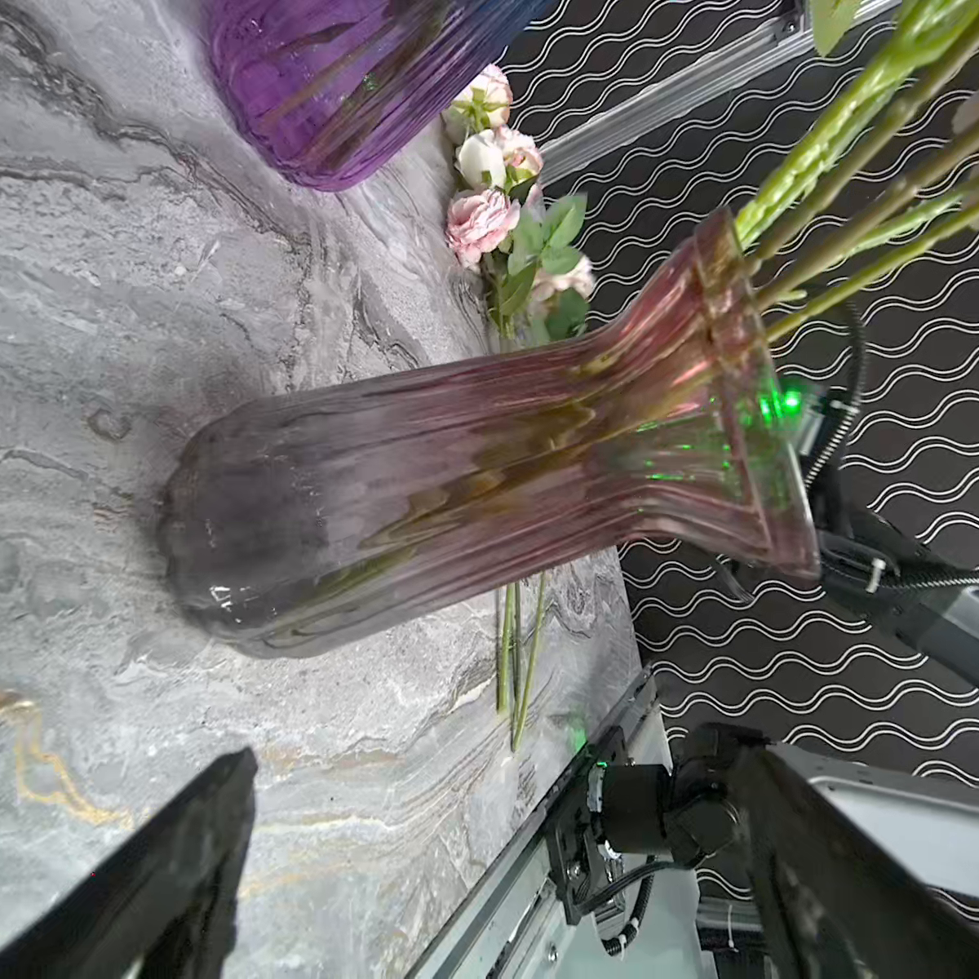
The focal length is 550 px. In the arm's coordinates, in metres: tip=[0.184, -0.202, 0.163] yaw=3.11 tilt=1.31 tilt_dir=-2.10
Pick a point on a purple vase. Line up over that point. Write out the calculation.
Purple vase: at (363, 501)
Going straight down, the gripper lands at: (44, 791)
Error right in the picture ≈ 0.018 m
Error up in the picture ≈ 0.074 m
Picture right, in the arm's axes = (cos(yaw), sin(yaw)) = (cos(3.11), sin(3.11)) = (-1.000, 0.032)
Picture up, in the arm's axes = (-sin(yaw), cos(yaw)) = (-0.032, -1.000)
Move = error right * picture right + error up * picture up = 0.018 * (-1.000, 0.032) + 0.074 * (-0.032, -1.000) = (-0.020, -0.073) m
New position = tip + move = (0.184, -0.202) + (-0.020, -0.073) = (0.164, -0.275) m
Length of the move = sqrt((-0.020)^2 + (-0.073)^2) = 0.076 m
Lined up before moving (within 0.02 m)? 0.076 >= 0.02, so no
